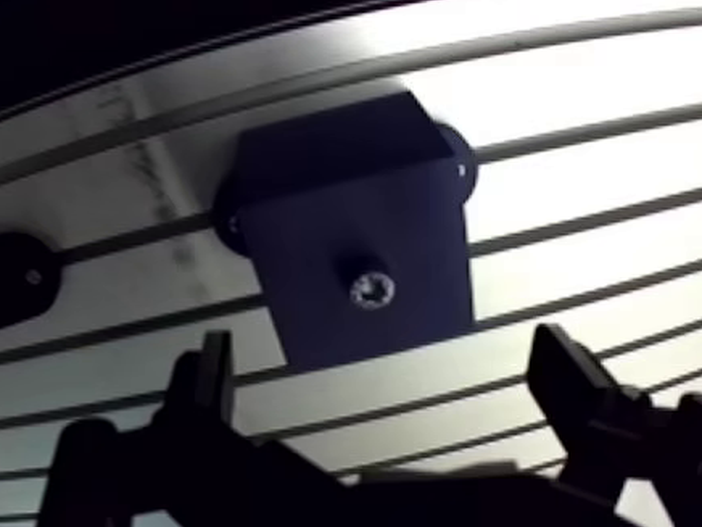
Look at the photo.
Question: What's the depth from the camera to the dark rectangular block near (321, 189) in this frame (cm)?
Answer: 19.7 cm

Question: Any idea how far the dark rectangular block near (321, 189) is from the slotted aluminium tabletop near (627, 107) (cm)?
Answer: 16.8 cm

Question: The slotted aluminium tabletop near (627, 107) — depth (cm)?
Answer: 26.9 cm

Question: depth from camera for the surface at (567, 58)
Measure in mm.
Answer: 253 mm

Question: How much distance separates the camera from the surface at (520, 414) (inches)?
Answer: 14.9 in

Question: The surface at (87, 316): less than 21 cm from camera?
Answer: no

